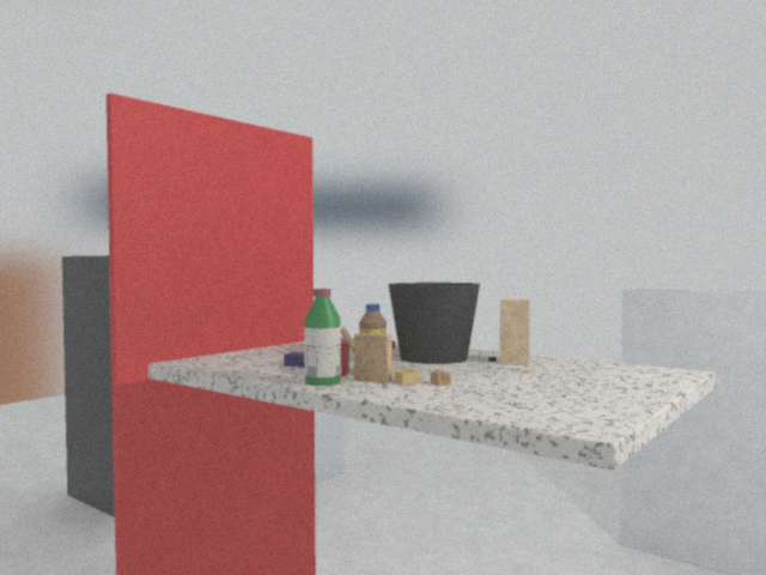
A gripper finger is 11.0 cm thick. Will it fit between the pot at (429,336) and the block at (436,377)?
yes
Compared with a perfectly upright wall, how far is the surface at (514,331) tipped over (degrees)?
0 deg
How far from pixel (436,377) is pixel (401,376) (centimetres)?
5.8 cm
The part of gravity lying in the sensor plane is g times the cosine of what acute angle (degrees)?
2 deg
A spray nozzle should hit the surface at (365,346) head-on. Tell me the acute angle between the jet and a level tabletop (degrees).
0 deg
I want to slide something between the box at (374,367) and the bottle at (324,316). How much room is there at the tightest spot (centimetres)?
2.6 cm
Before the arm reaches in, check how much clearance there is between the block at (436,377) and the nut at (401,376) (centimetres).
2.0 cm
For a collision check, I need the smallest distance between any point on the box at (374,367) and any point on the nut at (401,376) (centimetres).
0.8 cm
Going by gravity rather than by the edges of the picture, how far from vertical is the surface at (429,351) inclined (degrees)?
10 deg
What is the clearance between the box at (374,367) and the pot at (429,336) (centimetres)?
18.2 cm
